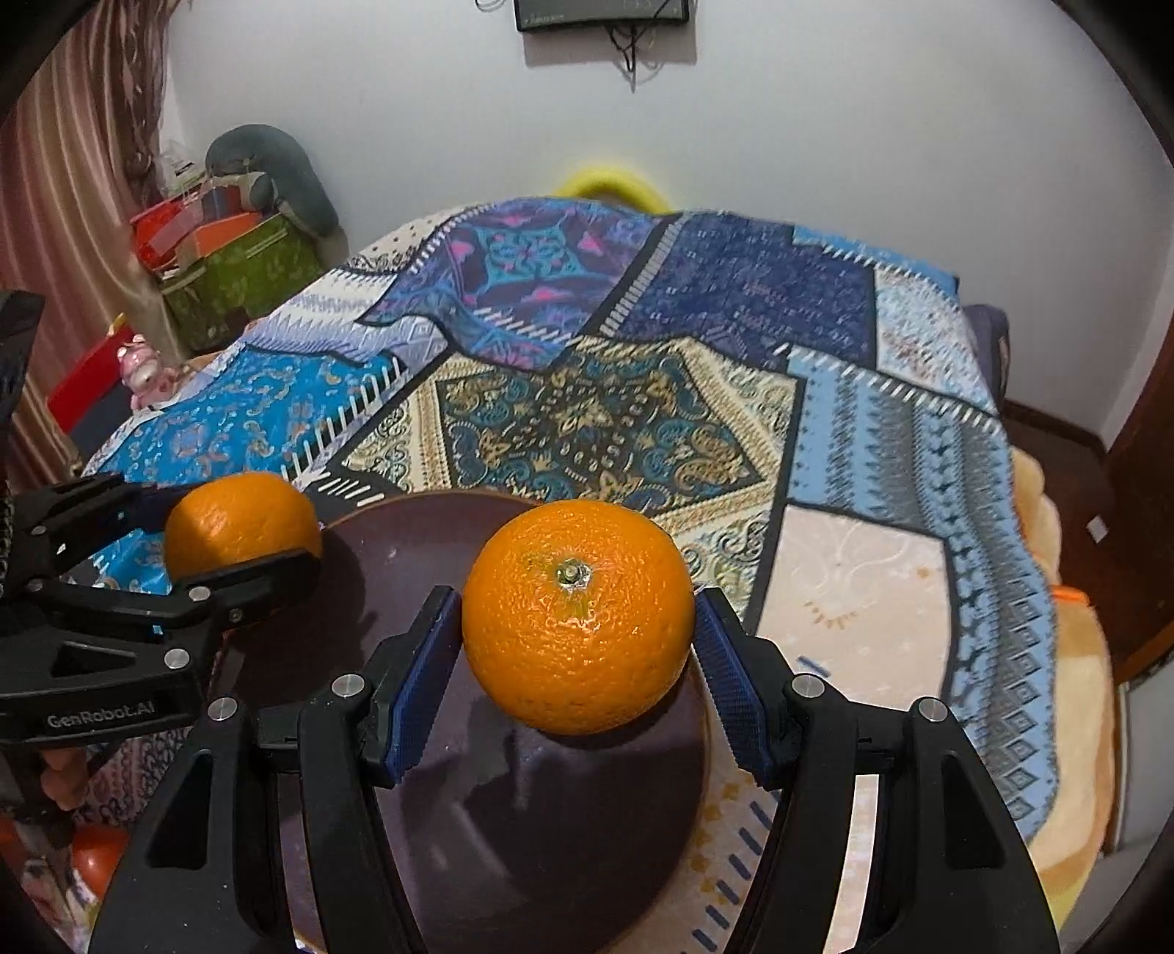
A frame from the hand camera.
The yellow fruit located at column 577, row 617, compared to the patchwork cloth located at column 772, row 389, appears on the left side in the image.
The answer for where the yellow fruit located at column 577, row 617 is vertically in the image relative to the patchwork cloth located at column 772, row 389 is down.
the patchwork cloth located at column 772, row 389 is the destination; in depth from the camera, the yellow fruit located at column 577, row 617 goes farther
